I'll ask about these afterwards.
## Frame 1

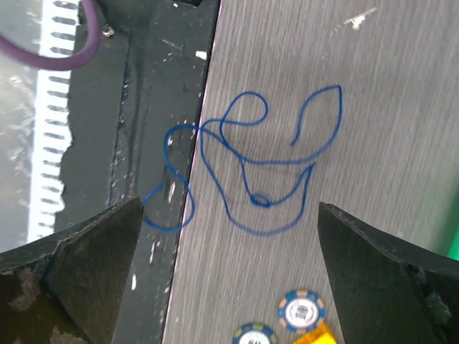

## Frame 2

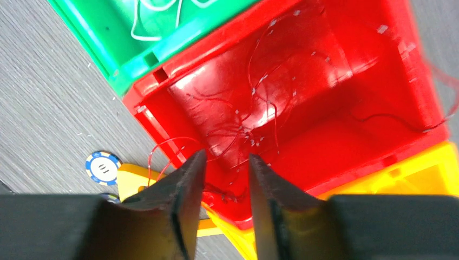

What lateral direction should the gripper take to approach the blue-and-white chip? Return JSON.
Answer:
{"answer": "left"}
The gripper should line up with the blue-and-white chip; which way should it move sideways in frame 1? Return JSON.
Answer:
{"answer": "right"}
